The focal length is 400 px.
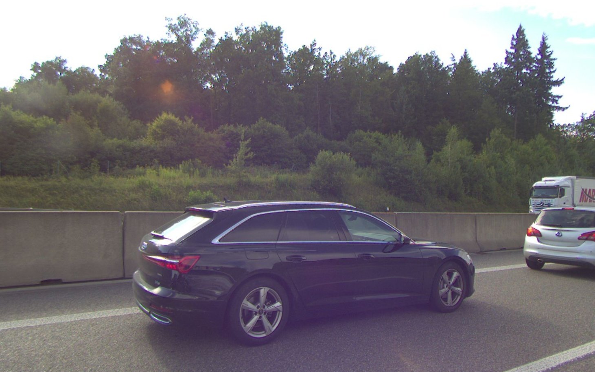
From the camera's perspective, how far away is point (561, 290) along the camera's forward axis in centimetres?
790

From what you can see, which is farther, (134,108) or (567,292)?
(134,108)

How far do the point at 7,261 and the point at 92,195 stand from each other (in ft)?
72.0

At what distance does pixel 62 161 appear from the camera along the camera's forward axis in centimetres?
3293

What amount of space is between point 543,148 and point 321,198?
5039 centimetres

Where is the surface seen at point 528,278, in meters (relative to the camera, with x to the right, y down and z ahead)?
(4.92, 1.91, 8.75)

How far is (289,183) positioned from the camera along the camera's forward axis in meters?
37.0

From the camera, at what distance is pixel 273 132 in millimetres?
44661

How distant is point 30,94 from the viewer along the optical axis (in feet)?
160

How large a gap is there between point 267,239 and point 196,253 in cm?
78

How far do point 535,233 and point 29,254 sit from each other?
10.2 meters

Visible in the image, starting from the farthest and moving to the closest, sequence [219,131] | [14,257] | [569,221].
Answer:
[219,131], [569,221], [14,257]

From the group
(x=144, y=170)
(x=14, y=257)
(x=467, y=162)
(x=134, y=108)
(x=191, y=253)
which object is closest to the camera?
(x=191, y=253)

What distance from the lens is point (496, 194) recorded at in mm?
52265

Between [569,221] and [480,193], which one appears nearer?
[569,221]

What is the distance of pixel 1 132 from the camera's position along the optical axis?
30.7 meters

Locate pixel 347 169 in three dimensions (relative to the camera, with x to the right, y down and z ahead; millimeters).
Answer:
(4668, -1438, 38339)

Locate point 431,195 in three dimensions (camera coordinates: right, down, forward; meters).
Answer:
(14.33, 0.97, 43.96)

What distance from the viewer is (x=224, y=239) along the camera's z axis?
161 inches

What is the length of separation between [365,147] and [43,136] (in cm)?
3397

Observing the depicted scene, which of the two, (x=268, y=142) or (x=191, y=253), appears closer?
(x=191, y=253)

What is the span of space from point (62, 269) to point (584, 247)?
9.96m

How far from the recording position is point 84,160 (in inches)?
1384
